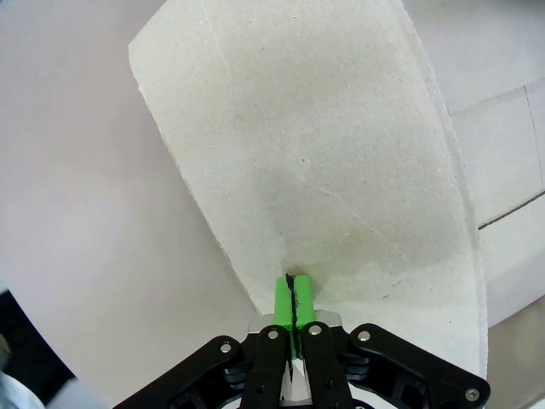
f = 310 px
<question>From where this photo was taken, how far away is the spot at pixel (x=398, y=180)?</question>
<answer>0.113m</answer>
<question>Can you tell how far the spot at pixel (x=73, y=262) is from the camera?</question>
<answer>0.254m</answer>
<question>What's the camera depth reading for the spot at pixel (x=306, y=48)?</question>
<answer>0.104m</answer>
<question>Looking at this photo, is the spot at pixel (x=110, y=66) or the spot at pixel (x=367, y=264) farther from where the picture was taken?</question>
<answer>the spot at pixel (x=110, y=66)</answer>
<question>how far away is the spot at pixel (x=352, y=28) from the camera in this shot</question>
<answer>0.093m</answer>
